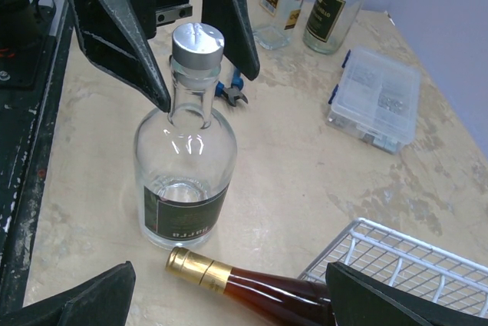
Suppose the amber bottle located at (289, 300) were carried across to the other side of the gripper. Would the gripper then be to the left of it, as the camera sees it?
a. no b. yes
a
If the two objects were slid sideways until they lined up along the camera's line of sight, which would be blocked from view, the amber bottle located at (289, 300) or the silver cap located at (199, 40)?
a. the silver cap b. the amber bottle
b
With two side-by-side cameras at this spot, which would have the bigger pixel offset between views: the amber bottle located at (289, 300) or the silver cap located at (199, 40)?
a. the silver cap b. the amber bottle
a
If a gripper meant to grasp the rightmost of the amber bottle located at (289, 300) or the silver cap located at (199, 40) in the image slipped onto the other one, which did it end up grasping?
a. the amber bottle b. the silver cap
b
